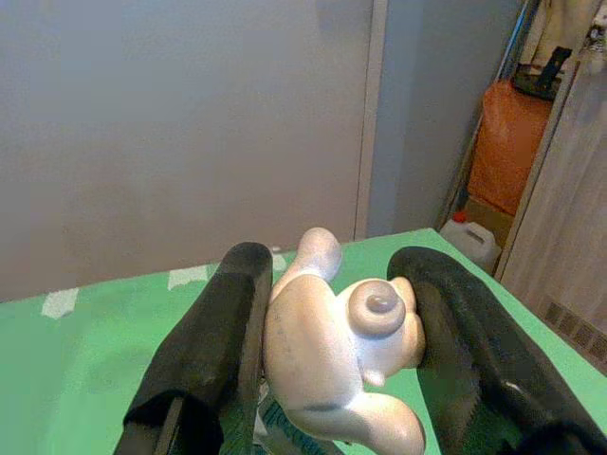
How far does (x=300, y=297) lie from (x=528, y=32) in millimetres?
1189

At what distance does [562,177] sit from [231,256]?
2.846 feet

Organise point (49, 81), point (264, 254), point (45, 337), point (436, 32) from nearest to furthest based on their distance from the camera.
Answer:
1. point (264, 254)
2. point (45, 337)
3. point (49, 81)
4. point (436, 32)

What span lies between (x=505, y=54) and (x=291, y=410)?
1172mm

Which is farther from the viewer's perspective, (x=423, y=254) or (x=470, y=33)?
(x=470, y=33)

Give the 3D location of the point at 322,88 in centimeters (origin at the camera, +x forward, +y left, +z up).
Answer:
(86.3, -3.7, 30.7)

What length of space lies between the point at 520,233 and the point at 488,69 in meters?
0.454

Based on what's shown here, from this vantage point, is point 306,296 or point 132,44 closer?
point 306,296

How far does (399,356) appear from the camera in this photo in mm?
78

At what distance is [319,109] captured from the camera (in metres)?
0.880

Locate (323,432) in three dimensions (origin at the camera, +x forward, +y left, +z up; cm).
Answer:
(7.1, -0.3, -3.8)

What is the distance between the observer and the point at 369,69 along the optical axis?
2.891 ft

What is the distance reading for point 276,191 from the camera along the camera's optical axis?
926 mm

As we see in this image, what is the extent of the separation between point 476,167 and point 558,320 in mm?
441

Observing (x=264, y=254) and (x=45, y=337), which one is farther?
(x=45, y=337)

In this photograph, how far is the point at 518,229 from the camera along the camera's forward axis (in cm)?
87.8

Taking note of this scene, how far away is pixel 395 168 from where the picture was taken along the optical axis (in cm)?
104.1

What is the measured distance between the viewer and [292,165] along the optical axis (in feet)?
2.993

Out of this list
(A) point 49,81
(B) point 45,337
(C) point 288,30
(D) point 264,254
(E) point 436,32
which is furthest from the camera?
(E) point 436,32

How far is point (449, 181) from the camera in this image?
44.99 inches

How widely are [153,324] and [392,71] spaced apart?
2.624ft

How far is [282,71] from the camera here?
81.1 cm

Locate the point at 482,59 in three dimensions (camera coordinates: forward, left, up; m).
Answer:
(0.995, -0.456, 0.432)
